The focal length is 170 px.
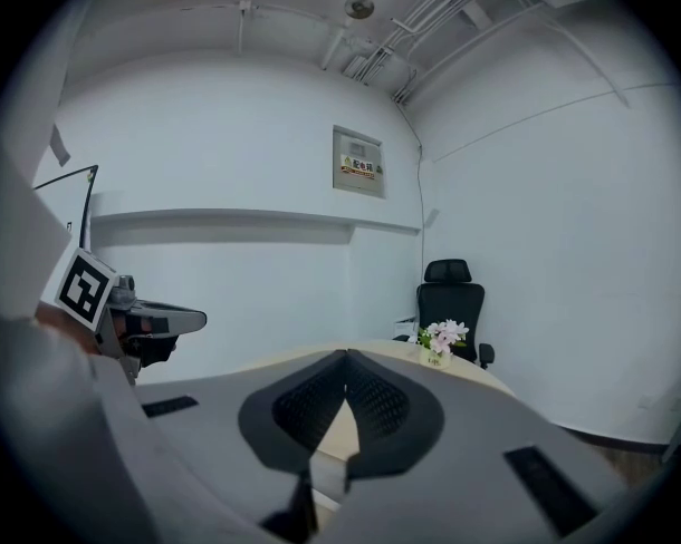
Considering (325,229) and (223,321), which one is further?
(325,229)

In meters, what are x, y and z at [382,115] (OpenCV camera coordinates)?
(0.399, -1.534, 1.251)

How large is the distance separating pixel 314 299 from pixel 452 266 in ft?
3.430

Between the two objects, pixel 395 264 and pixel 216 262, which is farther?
pixel 395 264

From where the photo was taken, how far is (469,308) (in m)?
1.013

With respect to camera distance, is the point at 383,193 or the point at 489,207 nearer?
the point at 489,207

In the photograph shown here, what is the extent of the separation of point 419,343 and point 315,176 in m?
1.088

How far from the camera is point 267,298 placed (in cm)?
99.3

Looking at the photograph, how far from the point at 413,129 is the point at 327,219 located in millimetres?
1502

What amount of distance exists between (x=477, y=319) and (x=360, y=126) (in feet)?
5.797

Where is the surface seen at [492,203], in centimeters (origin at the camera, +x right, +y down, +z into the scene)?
(105.2, -47.2, 86.6)

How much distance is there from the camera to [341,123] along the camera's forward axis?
1063 mm

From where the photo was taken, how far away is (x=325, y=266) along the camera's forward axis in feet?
3.836

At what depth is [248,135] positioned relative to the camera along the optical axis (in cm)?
78.8

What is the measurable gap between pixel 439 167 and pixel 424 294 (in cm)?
113.9

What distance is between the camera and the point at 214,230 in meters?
0.850

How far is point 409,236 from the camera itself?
1389 millimetres

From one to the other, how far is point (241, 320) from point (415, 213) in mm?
1566

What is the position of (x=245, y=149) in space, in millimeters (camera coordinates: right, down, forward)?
(-571, -718, 788)

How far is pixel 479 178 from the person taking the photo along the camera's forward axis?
36.30 inches

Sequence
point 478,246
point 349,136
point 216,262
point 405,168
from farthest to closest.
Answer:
point 405,168 → point 349,136 → point 478,246 → point 216,262

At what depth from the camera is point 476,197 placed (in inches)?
38.34

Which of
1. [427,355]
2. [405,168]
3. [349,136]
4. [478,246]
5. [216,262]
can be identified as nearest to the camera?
[427,355]
